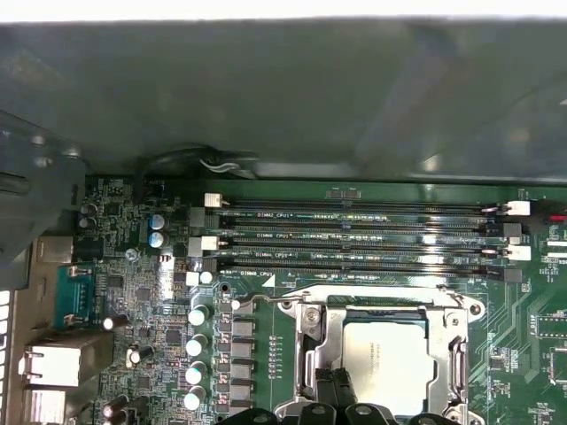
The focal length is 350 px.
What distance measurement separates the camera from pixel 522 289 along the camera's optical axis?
0.172m

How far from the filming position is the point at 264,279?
0.178m

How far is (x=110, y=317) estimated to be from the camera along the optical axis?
170 mm

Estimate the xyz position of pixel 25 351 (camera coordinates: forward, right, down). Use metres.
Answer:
(0.153, -0.114, 0.060)

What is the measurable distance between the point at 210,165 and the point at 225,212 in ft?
0.095

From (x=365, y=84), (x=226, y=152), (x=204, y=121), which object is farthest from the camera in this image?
(x=226, y=152)

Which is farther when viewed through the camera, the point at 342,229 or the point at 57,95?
the point at 342,229

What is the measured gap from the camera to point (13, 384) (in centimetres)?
14.9

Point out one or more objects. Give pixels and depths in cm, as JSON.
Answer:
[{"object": "cpu", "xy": [385, 363], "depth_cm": 16.5}]

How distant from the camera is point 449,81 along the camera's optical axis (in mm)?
73

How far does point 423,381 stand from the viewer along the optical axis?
6.48 inches

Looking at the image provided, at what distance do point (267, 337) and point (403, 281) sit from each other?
7.4 cm

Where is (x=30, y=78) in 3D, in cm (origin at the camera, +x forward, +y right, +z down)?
(7.7, -5.7, -3.1)

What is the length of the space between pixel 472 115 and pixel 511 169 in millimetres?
79

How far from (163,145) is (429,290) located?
0.139m

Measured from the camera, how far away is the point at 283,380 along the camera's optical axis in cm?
17.4

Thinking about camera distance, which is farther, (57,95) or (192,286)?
(192,286)

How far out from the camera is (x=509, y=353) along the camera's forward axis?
0.171m
